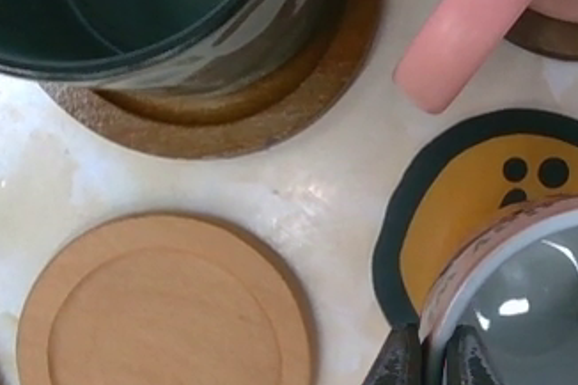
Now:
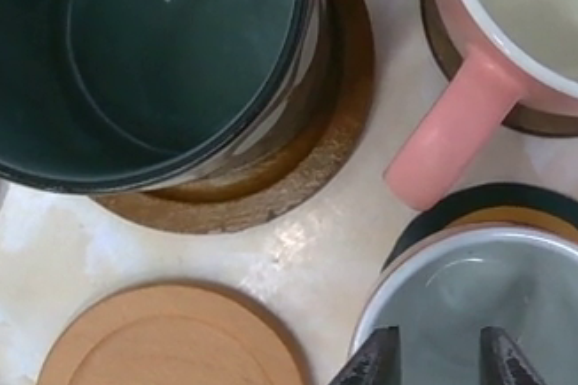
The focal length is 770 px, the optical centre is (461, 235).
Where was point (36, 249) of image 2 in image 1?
[19, 177]
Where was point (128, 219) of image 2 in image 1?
[117, 142]
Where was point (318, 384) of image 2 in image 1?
[321, 329]
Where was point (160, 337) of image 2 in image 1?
[151, 272]
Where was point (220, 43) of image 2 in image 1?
out of view
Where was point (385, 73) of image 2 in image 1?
out of view
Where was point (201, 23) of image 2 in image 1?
out of view
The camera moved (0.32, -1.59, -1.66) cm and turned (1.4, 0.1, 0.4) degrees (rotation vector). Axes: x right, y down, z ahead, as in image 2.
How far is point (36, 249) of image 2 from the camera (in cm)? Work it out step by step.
In image 1: (19, 177)
Lens distortion: small
Without the rotation = (19, 177) rotated by (-1.4, -0.1, -0.4) degrees = (18, 199)
Parallax in y = 199 - 249 = -50 px
Pixels from centre = 199 - 235 = -36 px
Depth = (focal length · move down - pixels from centre · move ahead) / parallax = (770 · (-1.59) - (-36) · (-1.66)) / (-50) = (-1224.3 - 59.76) / (-50) = -1284.06 / (-50) = 25.7 cm
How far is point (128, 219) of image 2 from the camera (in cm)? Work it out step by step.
In image 1: (117, 142)
Lens distortion: small
Without the rotation = (117, 142) rotated by (-1.4, -0.1, -0.4) degrees = (116, 163)
Parallax in y = 163 - 219 = -56 px
Pixels from centre = 163 - 235 = -72 px
Depth = (focal length · move down - pixels from centre · move ahead) / parallax = (770 · (-1.59) - (-72) · (-1.66)) / (-56) = (-1224.3 - 119.52) / (-56) = -1343.82 / (-56) = 24.0 cm
